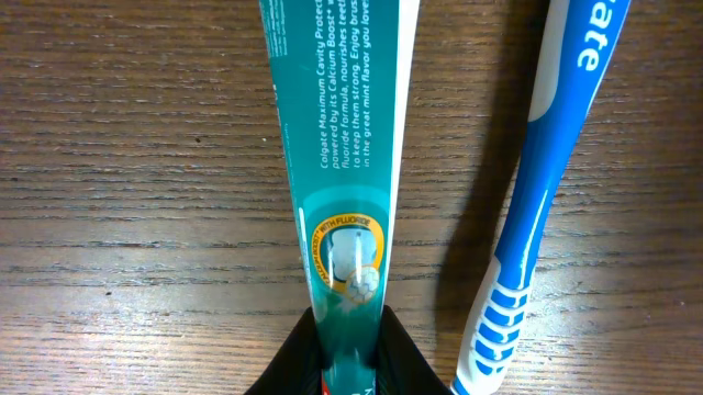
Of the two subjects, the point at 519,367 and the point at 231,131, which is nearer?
the point at 231,131

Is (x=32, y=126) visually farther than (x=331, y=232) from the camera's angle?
Yes

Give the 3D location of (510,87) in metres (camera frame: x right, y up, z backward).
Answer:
(0.035, 0.024, -0.078)

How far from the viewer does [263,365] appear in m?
0.105

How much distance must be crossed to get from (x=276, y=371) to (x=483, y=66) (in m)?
0.074

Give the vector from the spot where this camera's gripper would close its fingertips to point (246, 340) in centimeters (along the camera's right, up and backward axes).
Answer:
(-2.9, -0.7, -0.7)

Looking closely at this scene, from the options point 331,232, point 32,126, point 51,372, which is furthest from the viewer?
point 51,372

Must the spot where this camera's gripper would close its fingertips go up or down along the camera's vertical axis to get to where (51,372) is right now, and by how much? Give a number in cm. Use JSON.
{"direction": "down", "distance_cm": 1.9}

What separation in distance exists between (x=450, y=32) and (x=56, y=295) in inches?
4.83

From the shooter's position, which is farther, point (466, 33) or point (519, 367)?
point (519, 367)

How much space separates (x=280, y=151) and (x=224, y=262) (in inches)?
1.35

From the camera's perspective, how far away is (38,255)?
94 mm

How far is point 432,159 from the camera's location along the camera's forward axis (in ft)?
0.275

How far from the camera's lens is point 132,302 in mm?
98

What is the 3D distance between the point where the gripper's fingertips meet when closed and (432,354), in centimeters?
2.8

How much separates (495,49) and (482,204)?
0.115ft

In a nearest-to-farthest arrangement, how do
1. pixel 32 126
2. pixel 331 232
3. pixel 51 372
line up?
pixel 331 232
pixel 32 126
pixel 51 372

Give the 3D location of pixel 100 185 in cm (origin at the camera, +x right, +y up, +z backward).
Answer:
(-6.3, 0.3, -8.8)

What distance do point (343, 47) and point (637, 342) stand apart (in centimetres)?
11.4

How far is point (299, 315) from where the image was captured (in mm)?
99

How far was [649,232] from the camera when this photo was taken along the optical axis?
89mm

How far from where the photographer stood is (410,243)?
0.091m

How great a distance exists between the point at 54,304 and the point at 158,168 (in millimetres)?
54

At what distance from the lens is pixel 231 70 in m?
0.078

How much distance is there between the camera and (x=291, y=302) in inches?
3.84

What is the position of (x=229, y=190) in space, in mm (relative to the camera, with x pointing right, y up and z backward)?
(-30, 2, -87)

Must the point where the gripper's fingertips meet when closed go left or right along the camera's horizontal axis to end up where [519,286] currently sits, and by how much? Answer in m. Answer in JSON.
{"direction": "right", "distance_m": 0.039}
